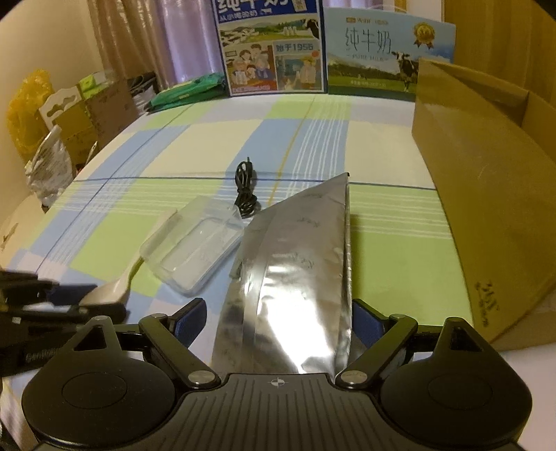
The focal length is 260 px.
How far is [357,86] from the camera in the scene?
1.515 feet

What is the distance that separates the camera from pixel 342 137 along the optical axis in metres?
0.352

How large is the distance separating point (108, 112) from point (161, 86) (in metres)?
0.522

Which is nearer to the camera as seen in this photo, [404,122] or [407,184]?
[407,184]

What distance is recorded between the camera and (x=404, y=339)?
74mm

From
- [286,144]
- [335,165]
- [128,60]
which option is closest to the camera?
[335,165]

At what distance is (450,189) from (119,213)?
38.6cm

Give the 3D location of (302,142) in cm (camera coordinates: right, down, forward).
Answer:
(3.6, -14.0, 35.4)

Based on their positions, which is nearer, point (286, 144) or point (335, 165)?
point (335, 165)

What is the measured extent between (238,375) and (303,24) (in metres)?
0.567

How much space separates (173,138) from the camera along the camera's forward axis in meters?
0.421

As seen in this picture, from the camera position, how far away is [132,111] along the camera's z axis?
44.80 inches

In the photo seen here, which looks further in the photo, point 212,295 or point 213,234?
point 213,234

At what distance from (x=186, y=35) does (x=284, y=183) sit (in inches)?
59.39

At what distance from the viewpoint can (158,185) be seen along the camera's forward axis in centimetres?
32.5

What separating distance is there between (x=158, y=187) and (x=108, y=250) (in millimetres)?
112

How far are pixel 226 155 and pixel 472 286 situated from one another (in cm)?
33.3

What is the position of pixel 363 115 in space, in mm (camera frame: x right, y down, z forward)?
(152, -219, 404)

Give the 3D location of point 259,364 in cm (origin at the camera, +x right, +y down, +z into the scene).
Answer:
(-0.8, 5.8, 11.2)

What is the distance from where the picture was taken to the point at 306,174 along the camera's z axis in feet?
0.980

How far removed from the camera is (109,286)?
0.664 ft

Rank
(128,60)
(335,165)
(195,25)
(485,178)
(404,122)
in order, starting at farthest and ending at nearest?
(128,60) > (195,25) > (404,122) > (335,165) > (485,178)

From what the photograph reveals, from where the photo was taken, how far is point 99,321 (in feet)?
0.240
